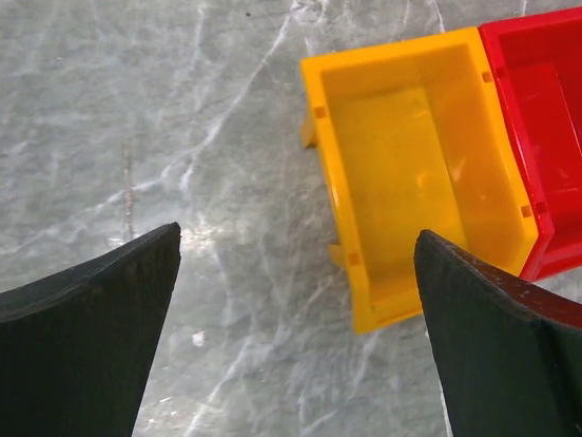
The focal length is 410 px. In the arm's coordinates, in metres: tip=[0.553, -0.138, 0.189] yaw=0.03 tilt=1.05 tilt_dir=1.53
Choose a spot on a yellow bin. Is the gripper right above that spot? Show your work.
Yellow bin: pixel (404, 120)
Spot straight below the gripper: (276, 246)
Error right in the image ≈ 0.099 m
Error up in the image ≈ 0.101 m
Image right, in the arm's axes = (cos(yaw), sin(yaw)) = (cos(0.03), sin(0.03)) = (1.000, 0.030)
Image up, in the arm's axes = (-sin(yaw), cos(yaw)) = (-0.030, 1.000)
Move = error right × image right + error up × image up = 0.099 × (1.000, 0.030) + 0.101 × (-0.030, 1.000) = (0.096, 0.104) m
Target = tip + move = (0.553, -0.138) + (0.096, 0.104) = (0.649, -0.034) m
Distance to move = √(0.096² + 0.104²) = 0.142 m
Lined up (within 0.02 m)? 0.142 ≥ 0.02, so no
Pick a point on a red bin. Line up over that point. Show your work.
Red bin: pixel (570, 68)
Spot straight below the gripper: (276, 246)
Error right in the image ≈ 0.237 m
Error up in the image ≈ 0.149 m
Image right, in the arm's axes = (cos(yaw), sin(yaw)) = (cos(0.03), sin(0.03)) = (1.000, 0.030)
Image up, in the arm's axes = (-sin(yaw), cos(yaw)) = (-0.030, 1.000)
Move = error right × image right + error up × image up = 0.237 × (1.000, 0.030) + 0.149 × (-0.030, 1.000) = (0.233, 0.156) m
Target = tip + move = (0.553, -0.138) + (0.233, 0.156) = (0.786, 0.018) m
Distance to move = √(0.233² + 0.156²) = 0.280 m
Lined up before the move (within 0.02 m)? 0.280 ≥ 0.02, so no
